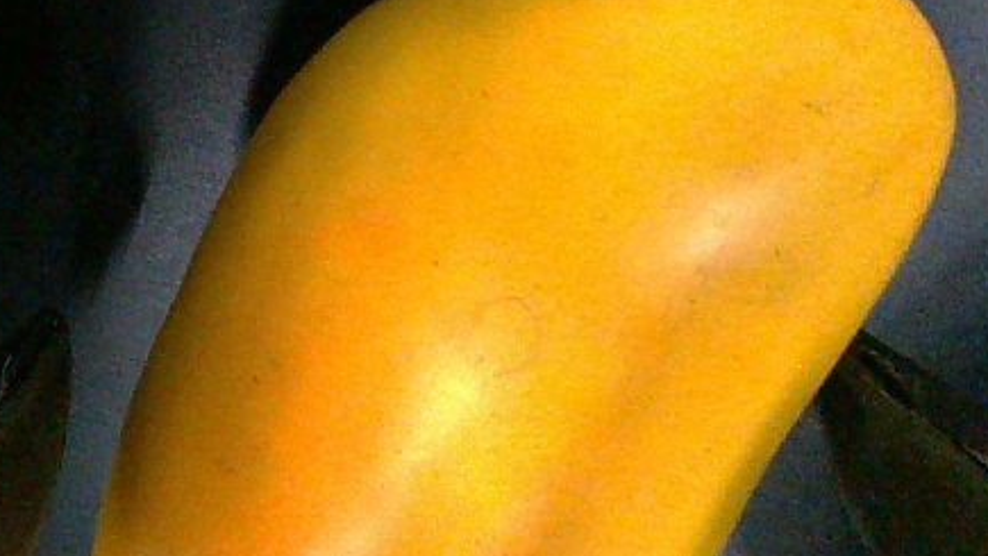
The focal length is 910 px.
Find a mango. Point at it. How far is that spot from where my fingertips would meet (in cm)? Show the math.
Where the fingertips would meet: pixel (436, 350), depth ≈ 10.0 cm
Mango: pixel (548, 318), depth ≈ 6.8 cm
Forward = object depth - fingertip depth = 6.8 - 10.0 = -3.2 cm
Right of the fingertips ≈ 0.6 cm
Down from the fingertips ≈ -1.0 cm
Distance = √(forward² + right² + down²) = √((-3.2)² + 0.6² + (-1.0)²) = 3.4 cm
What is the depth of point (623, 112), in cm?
6.8
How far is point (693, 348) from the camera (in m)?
0.069
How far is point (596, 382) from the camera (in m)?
0.069
